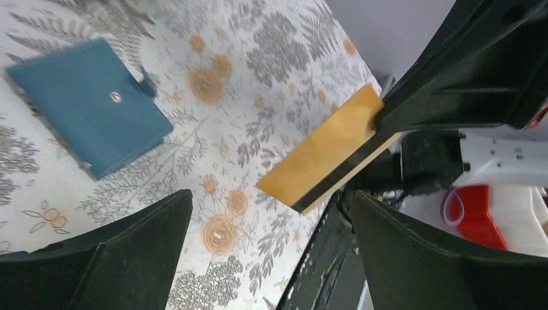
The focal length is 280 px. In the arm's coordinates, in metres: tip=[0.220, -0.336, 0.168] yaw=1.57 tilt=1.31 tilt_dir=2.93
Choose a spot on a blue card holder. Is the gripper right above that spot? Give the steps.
Blue card holder: at (79, 85)
Where the gripper would land: (169, 223)
Gap right in the picture ≈ -0.097 m
Gap up in the picture ≈ 0.102 m
Picture right, in the arm's axes = (cos(yaw), sin(yaw)) = (cos(1.57), sin(1.57)) = (0.001, 1.000)
Picture up, in the arm's axes = (-sin(yaw), cos(yaw)) = (-1.000, 0.001)
Move = gap right · picture right + gap up · picture up = -0.097 · (0.001, 1.000) + 0.102 · (-1.000, 0.001) = (-0.102, -0.097) m
Target = tip + move = (0.220, -0.336) + (-0.102, -0.097) = (0.118, -0.433) m
Length of the move = √((-0.102)² + (-0.097)²) = 0.141 m
Lined up (within 0.02 m)? 0.141 ≥ 0.02, so no
